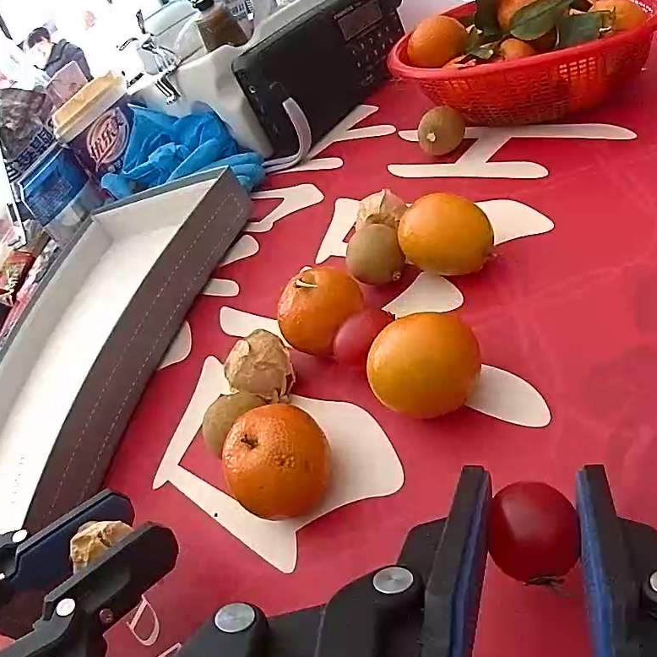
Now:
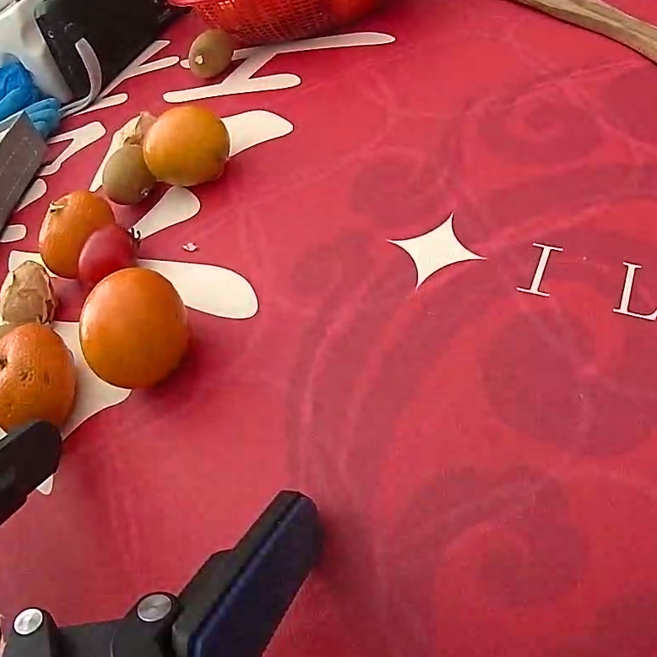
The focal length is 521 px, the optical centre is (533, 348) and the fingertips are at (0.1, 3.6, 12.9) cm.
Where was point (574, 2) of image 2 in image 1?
out of view
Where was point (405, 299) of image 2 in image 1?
out of view
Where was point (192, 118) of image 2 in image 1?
[454, 208]
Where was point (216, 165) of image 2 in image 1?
[480, 259]
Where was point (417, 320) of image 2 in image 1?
out of view
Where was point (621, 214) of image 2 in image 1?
out of view
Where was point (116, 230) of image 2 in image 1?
[375, 314]
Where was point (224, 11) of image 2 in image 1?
[455, 89]
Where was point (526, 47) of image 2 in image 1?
out of view
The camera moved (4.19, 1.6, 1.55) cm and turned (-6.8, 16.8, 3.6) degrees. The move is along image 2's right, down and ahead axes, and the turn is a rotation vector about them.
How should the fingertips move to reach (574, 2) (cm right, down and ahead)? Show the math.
In image 1: out of view, so can't triangulate
Depth ≈ 22.5 cm
Right of the camera ≈ 2.1 cm
Down from the camera ≈ -17.8 cm
Offset = (right, down, depth) - fingertips = (2.1, -17.8, 22.5) - (0.1, 3.6, 12.9) = (2.0, -21.4, 9.6) cm
Between the fingers? no
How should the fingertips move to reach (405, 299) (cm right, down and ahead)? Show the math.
In image 1: out of view, so can't triangulate
Depth ≈ 14.1 cm
Right of the camera = (x - centre x) * depth / focal length = (405 - 533) * 14.1 / 521 = -3.5 cm
Down from the camera = (y - centre y) * depth / focal length = (299 - 348) * 14.1 / 521 = -1.3 cm
Offset = (right, down, depth) - fingertips = (-3.5, -1.3, 14.1) - (0.1, 3.6, 12.9) = (-3.6, -4.9, 1.2) cm
Between the fingers? no
